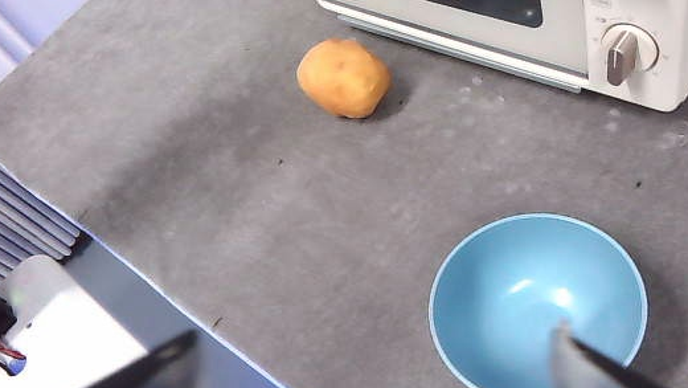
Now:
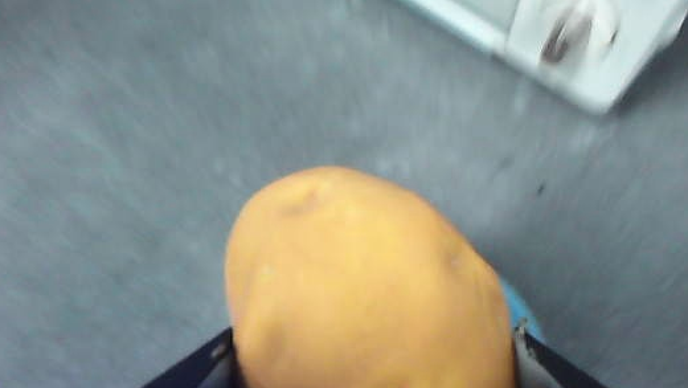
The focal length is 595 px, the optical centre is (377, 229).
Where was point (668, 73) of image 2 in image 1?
out of view
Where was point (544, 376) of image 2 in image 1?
on the gripper
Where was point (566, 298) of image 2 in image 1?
[671, 258]
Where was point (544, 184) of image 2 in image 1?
[640, 180]
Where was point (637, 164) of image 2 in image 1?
out of view
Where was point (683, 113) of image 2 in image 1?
out of view
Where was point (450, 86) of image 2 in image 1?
[555, 126]
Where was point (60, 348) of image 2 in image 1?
[303, 337]
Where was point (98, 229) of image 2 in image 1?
[320, 260]
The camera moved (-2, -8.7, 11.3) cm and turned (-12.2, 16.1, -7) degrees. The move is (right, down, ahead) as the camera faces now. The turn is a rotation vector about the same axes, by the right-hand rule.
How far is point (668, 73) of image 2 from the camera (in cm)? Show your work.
Match in image 1: out of view, so can't triangulate
Depth by eye ≈ 34.6 cm
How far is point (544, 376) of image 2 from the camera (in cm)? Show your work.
Match in image 1: it moves with the camera, so can't triangulate
Depth by eye ≈ 11.5 cm
